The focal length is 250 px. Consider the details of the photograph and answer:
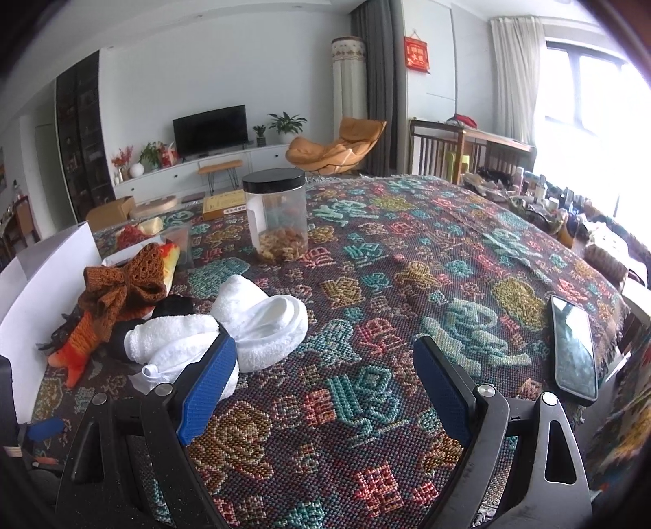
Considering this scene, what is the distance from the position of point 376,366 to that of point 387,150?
272.5cm

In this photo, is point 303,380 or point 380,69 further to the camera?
point 380,69

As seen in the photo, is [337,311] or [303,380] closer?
[303,380]

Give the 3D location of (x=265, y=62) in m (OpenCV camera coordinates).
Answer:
(-0.663, -2.427, 2.148)

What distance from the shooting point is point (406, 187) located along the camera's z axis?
0.647m

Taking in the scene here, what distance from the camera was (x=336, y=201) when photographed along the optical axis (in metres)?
0.559

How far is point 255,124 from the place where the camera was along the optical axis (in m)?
2.529

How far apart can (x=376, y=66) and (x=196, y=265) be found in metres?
2.913

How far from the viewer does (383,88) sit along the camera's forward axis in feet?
6.968

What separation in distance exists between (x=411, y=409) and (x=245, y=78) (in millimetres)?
3235

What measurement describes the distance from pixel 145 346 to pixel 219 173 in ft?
9.318

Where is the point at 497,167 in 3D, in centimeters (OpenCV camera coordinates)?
(234.6, -136.9, 255.2)

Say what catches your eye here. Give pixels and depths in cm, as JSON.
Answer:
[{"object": "jar", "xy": [279, 216], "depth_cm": 31.8}, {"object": "white towel", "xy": [244, 330], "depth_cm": 18.3}]

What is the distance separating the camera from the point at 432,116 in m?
2.197

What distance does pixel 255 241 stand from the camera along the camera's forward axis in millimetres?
349

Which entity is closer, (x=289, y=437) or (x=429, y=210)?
(x=289, y=437)

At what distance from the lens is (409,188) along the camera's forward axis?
25.38 inches

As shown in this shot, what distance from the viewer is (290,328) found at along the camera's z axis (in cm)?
19.1
